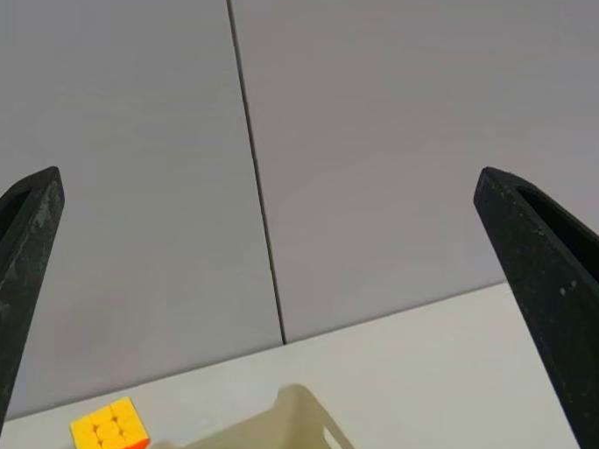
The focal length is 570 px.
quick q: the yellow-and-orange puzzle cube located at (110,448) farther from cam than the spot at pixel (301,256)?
No
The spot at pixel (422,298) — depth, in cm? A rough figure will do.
Roughly 65 cm.
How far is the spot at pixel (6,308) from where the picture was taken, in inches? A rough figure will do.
Roughly 3 in.
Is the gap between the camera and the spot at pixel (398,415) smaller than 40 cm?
No
